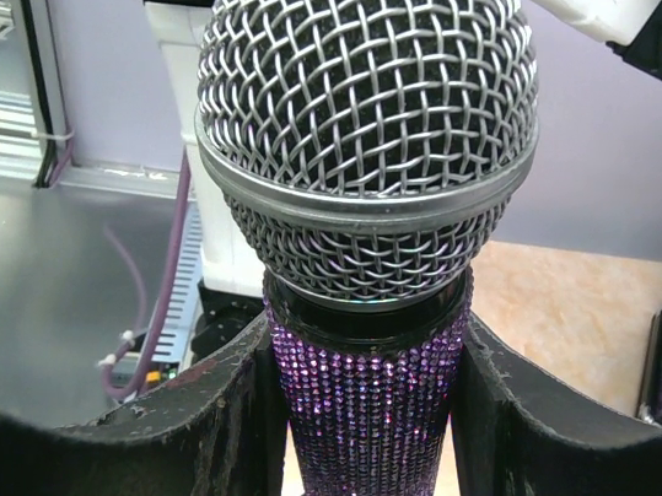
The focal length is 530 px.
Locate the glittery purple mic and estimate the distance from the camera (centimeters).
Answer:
(367, 140), 6.6 centimeters

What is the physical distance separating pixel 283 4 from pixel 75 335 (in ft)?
1.689

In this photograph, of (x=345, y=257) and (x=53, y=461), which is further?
(x=345, y=257)

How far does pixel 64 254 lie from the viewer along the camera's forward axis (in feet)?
1.940

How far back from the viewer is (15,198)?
2.119 ft

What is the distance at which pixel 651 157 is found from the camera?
70.1cm

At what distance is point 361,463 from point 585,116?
2.206 ft

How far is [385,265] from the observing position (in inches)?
3.00

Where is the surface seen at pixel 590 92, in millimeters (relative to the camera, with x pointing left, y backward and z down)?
(-330, -642, -198)

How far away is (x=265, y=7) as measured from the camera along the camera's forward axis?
68mm

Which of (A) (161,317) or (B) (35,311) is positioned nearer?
(A) (161,317)

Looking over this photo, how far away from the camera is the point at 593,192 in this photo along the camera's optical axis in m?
0.741

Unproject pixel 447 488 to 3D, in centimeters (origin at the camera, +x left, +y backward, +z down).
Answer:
(-10.1, -45.2, 20.8)

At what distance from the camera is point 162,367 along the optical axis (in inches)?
19.76

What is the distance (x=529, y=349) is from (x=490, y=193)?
56.5 cm

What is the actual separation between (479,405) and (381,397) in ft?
0.061

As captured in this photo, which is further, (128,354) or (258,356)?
(128,354)

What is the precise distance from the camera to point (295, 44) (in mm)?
66
